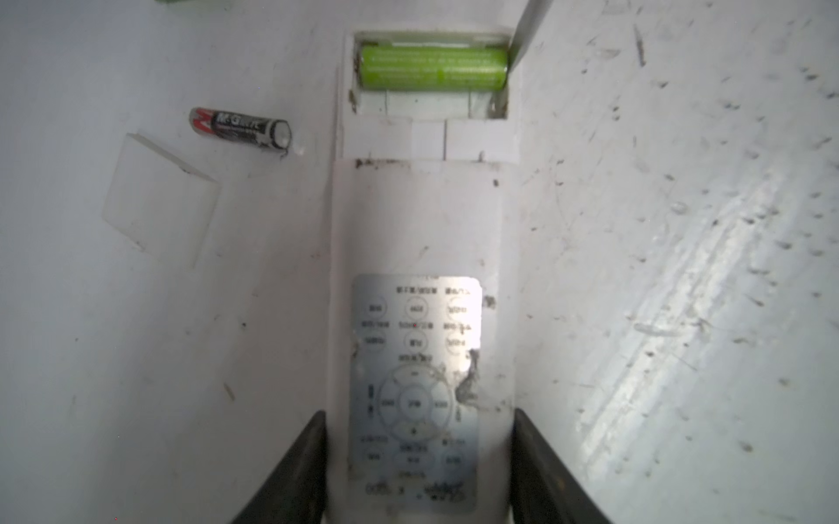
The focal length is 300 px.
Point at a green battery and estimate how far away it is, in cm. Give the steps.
Pixel: (394, 68)
Edges: (358, 67), (506, 70)
Size in the image = sqrt((506 - 358)**2 + (70 - 67)**2) = 148 px
Physical size ~ 4.2 cm
Depth = focal length * physical size / size in the image = 300 * 4.2 / 148 = 8.5 cm
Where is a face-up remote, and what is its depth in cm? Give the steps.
Pixel: (415, 315)
Edges: (350, 392), (470, 395)
Size in the image = sqrt((470 - 350)**2 + (395 - 392)**2) = 120 px
Physical size ~ 3.2 cm
Depth = focal length * physical size / size in the image = 300 * 3.2 / 120 = 8.0 cm
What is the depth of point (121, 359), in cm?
14.4
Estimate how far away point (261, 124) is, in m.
0.11
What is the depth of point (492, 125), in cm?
8.0
